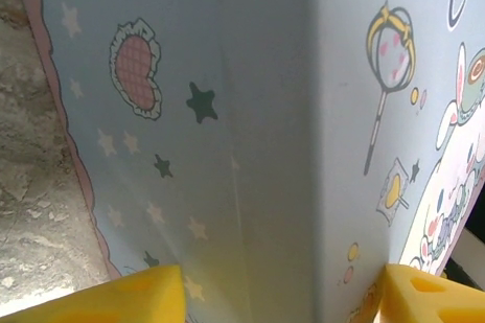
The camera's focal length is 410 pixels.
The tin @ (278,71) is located 0.059 m from the end effector's fingertips.
